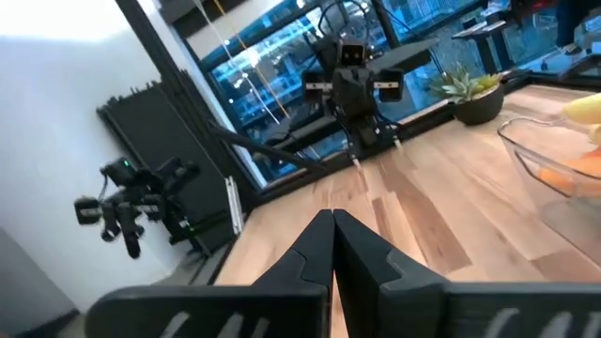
Query: Based on this photo, what's the distance between the spot at pixel column 316, row 234 and the spot at pixel column 525, row 17? Give it in centimetres. Number only.
Result: 255.4
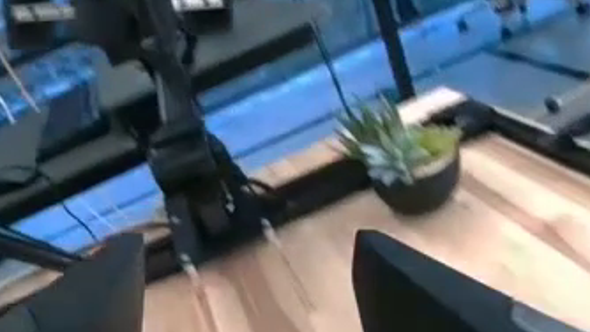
Query: Based on this photo, what's the distance between the spot at pixel column 301, row 43 and the spot at pixel column 477, row 168? Give it in centimetres. Number only.
Result: 48.3
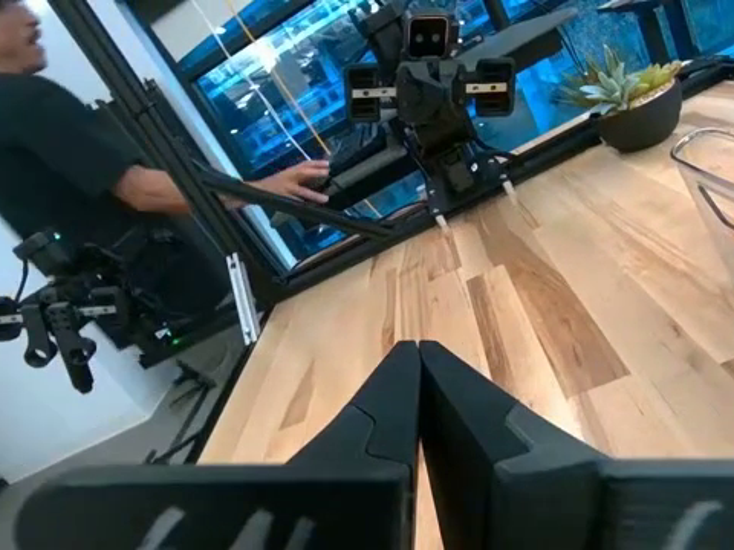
Query: Based on this photo, what's the distance between the spot at pixel column 470, row 451 and the spot at pixel column 190, row 309? Give it in centimetres. Number only.
Result: 96.6
